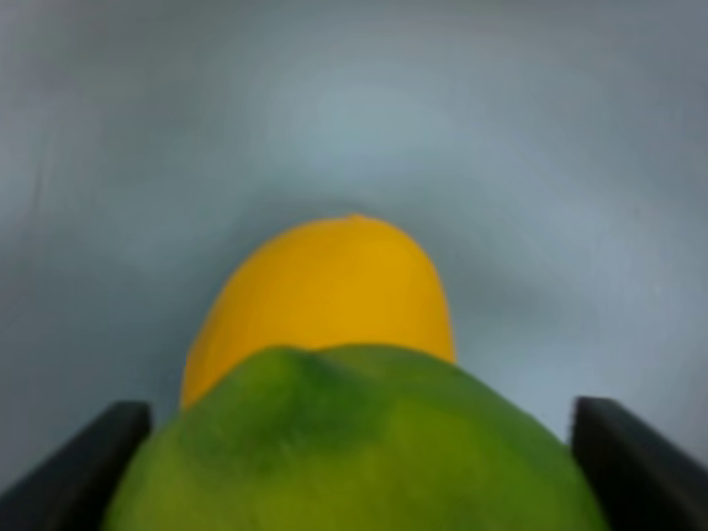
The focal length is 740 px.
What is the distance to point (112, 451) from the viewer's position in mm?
98

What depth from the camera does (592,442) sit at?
10.9cm

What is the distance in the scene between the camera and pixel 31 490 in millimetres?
87

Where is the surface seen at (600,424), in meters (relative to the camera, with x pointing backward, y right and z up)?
(-0.107, 0.035, -0.023)

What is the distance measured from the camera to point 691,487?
90 mm

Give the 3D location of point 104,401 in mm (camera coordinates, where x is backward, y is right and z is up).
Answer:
(-165, -56, -30)

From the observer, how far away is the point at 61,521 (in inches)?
3.21

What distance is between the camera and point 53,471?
0.091 meters

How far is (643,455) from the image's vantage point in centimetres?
9.8

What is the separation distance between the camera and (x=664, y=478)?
0.092 m

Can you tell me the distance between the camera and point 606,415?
110 mm
